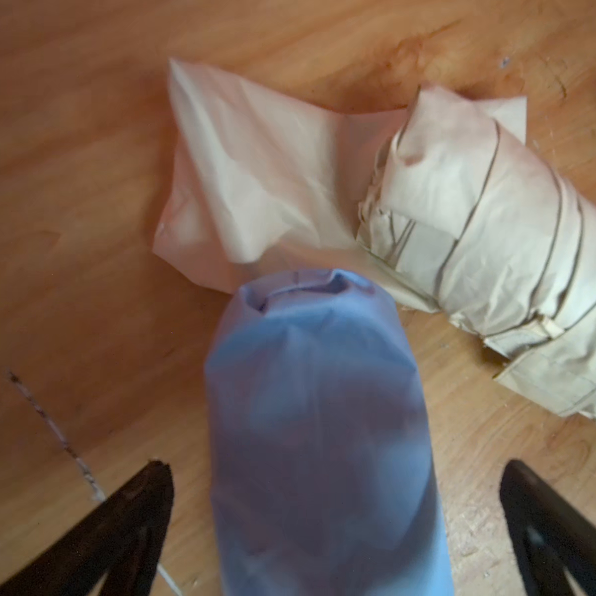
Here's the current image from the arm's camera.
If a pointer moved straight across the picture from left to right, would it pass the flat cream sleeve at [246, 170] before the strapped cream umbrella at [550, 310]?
yes
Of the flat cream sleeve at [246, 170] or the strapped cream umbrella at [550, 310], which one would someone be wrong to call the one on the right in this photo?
the flat cream sleeve
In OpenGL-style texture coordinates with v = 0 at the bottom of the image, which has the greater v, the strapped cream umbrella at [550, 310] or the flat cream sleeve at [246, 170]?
the flat cream sleeve
